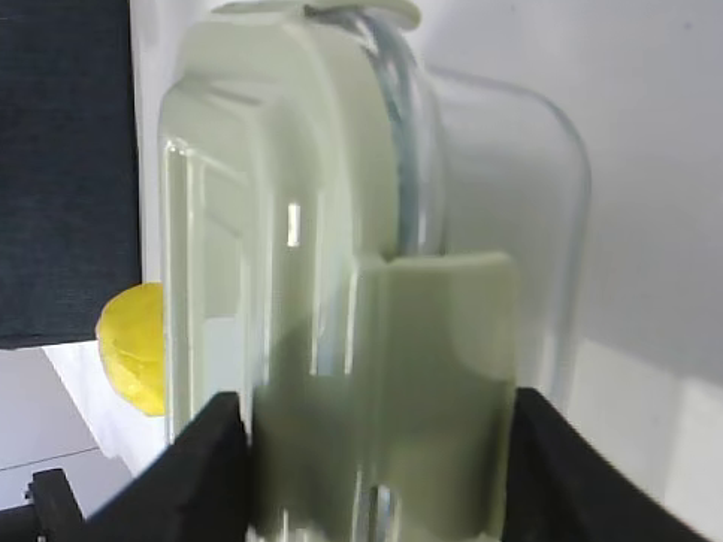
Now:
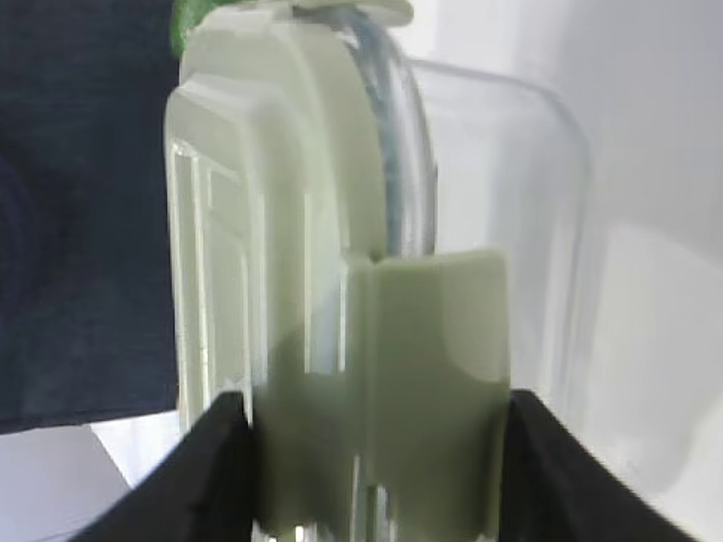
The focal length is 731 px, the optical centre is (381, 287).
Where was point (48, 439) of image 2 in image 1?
[15, 368]
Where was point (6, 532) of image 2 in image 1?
out of view
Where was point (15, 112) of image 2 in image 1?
out of view
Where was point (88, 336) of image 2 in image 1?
[11, 258]
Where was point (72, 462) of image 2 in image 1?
[40, 391]
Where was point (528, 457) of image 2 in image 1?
on the gripper
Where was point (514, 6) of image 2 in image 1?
out of view
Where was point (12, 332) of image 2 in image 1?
out of view
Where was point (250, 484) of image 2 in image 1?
on the gripper
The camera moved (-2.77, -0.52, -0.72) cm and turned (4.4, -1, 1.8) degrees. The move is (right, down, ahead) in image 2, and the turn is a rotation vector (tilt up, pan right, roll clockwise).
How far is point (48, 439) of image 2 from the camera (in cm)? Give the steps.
Same point in image 1: (15, 368)
Lens distortion: small
Without the rotation = (15, 368) rotated by (-4.4, 1, -1.8) degrees = (30, 436)
Parallax in x = 30 − 48 = -18 px
Pixels from centre = 30 − 381 = -351 px
Depth = (focal length × move right − pixels from centre × move ahead) ÷ parallax = (731 × (-2.77) − (-351) × (-0.72)) ÷ (-18) = (-2024.87 − 252.72) ÷ (-18) = -2277.59 ÷ (-18) = 126.5 cm
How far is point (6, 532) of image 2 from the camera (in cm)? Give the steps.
Same point in image 1: out of view, so can't triangulate
Depth ≈ 124.3 cm
